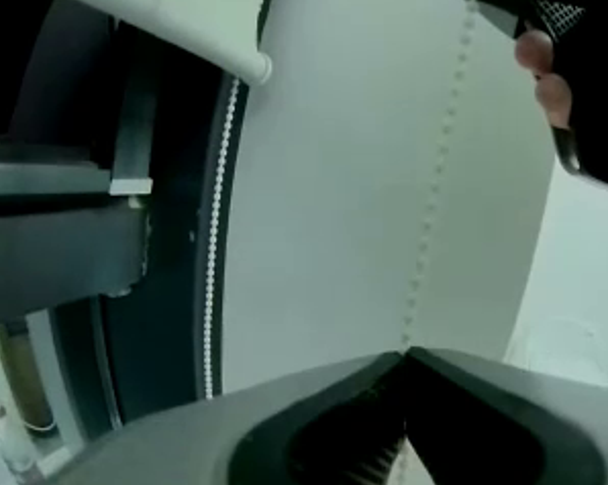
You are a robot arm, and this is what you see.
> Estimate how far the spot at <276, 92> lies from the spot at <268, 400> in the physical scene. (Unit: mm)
approx. 210 mm
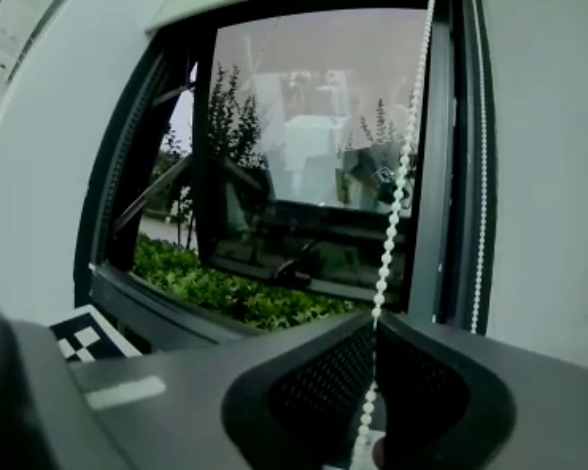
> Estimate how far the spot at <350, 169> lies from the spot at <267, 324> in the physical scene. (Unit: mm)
approx. 531 mm
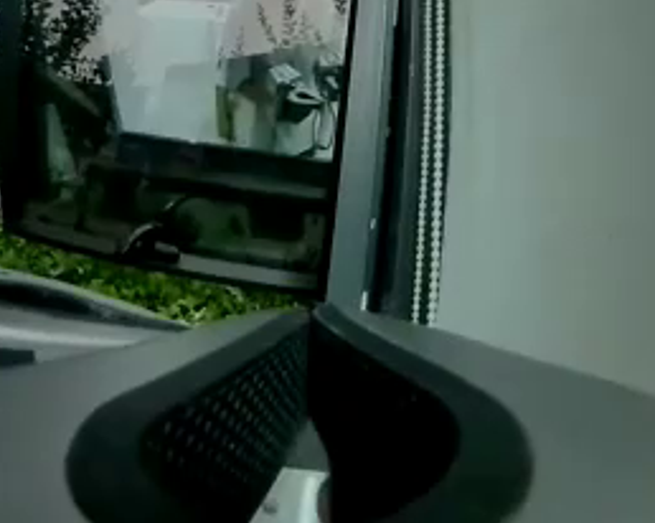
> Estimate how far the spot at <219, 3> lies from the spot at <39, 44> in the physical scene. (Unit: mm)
approx. 345 mm
